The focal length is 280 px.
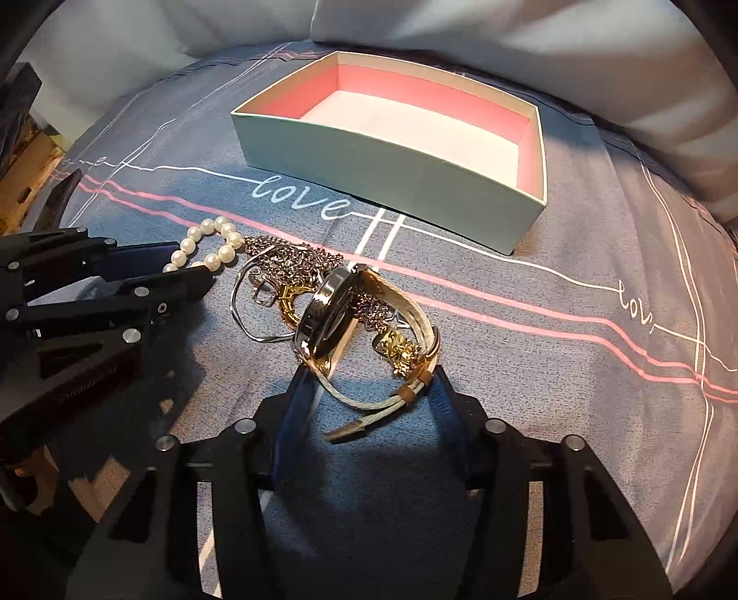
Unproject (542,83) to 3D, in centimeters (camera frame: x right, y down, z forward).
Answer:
(22.8, -28.1, 23.7)

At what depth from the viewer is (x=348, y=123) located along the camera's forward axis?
8.38 inches

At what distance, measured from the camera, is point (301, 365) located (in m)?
0.114

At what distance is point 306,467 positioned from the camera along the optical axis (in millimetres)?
101

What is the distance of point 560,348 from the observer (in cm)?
12.4

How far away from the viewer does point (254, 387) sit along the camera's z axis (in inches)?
4.59

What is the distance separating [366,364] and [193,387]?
3.33 inches

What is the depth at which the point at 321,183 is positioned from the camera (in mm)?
175

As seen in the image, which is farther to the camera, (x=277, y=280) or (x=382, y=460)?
(x=277, y=280)

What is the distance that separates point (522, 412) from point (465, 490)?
0.145ft

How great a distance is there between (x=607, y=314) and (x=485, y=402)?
104 mm

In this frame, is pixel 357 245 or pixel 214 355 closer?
pixel 214 355

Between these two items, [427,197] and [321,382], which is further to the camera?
[427,197]

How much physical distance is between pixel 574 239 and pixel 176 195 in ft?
0.978

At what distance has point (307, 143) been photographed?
0.148 m

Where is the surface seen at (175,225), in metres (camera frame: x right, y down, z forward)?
(-0.132, -0.049, 0.156)

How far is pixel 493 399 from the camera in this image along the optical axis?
0.380ft

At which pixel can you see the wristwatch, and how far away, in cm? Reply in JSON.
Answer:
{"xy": [332, 318], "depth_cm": 11.7}
